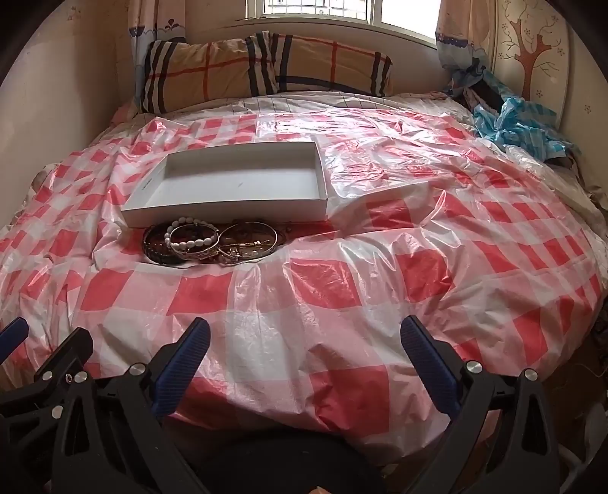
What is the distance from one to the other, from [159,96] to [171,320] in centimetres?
108.1

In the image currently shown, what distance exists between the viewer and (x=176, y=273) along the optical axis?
0.216 meters

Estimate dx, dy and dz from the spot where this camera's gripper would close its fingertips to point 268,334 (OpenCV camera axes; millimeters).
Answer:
(-28, 21, 33)

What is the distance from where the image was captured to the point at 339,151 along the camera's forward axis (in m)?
0.405

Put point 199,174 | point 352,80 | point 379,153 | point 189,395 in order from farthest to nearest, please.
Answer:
point 352,80 > point 379,153 > point 199,174 > point 189,395

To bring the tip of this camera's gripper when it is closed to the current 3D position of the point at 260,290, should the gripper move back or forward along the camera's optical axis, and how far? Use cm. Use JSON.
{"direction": "forward", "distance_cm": 6.5}

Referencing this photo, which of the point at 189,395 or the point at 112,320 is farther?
the point at 112,320

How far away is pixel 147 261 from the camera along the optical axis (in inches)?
9.22

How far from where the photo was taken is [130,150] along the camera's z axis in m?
0.510

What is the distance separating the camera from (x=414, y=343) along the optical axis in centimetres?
9.4

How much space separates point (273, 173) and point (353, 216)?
16.2 cm

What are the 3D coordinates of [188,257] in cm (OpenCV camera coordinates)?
(-12.6, 0.3, 22.9)

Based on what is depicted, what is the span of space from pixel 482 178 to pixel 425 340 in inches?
19.26

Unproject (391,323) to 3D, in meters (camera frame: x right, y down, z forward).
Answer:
(0.068, 0.054, 0.170)

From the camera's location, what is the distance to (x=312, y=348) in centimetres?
15.5

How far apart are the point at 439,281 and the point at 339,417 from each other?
0.159 metres

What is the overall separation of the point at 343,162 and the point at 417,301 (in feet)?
0.890

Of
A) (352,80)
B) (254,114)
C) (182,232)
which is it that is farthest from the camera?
(352,80)

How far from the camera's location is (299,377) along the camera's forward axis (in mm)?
140

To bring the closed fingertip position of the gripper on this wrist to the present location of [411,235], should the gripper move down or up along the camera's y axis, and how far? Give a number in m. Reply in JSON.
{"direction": "up", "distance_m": 0.059}

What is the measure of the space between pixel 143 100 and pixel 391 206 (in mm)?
1160

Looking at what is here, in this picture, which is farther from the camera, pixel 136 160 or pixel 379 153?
pixel 136 160

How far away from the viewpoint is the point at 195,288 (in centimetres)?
19.9

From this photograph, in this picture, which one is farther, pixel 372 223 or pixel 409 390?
pixel 372 223

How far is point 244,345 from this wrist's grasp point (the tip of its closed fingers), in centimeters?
5.7

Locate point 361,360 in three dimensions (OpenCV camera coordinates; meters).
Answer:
(0.040, 0.075, 0.152)

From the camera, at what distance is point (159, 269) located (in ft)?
0.703
